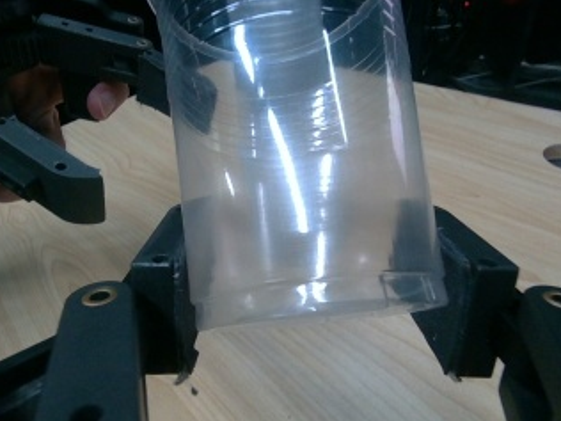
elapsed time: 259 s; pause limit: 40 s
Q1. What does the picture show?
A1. Black gripper jaws are around a clear plastic cup-like container above a pale wood-grain surface, with another black gripper and part of a hand at the left.

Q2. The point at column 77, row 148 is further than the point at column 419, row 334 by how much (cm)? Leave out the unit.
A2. 24

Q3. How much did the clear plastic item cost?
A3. Can't tell from the photo.

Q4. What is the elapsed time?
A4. 259 s

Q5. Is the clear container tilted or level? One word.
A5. Tilted

